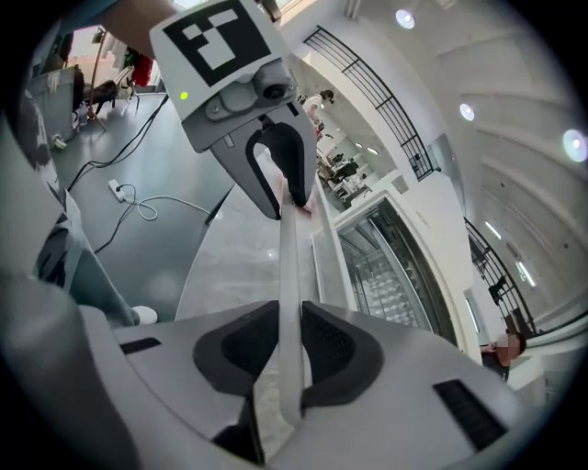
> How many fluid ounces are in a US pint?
16 US fluid ounces
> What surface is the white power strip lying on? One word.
Floor
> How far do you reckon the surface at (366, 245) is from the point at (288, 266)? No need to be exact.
The distance is about 38 centimetres.
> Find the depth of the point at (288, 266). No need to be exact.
The depth is 12 centimetres.
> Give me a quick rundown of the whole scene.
Fisheye view inside a bright, high-ceilinged indoor space with round ceiling lights and black railings. A grey gripper with black fingertips is in the foreground, and a second one with a black-and-white marker is at the top, both at a long pale strip. Cables and a white power strip lie on the grey floor to the left, and a few people are partly visible in the background.
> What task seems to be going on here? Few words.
Two grippers handling a long pale strip
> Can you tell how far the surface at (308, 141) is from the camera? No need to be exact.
Its depth is about 13 centimetres.
